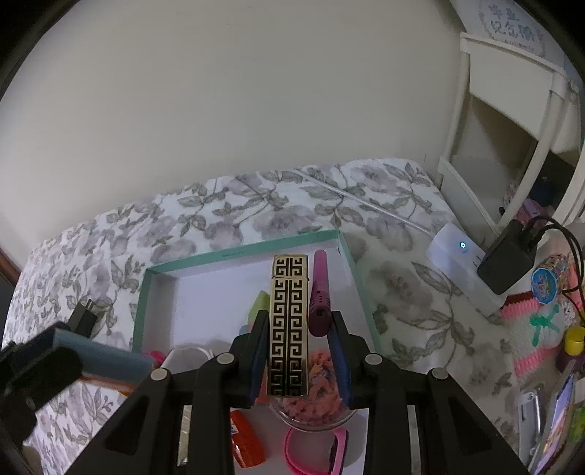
- the spot at (x=268, y=381) observed depth: 3.7 inches
- 3D distance between the spot at (x=268, y=381) and the spot at (x=403, y=229): 9.4 inches
- depth of the spot at (x=403, y=229): 10.1 inches
- line length the spot at (x=400, y=238) to the spot at (x=449, y=210): 4.4 inches
- viewer distance to the spot at (x=195, y=223): 11.7 inches
- estimated depth of the spot at (x=400, y=238): 9.8 inches
- the spot at (x=449, y=210) range from camera: 10.7 inches
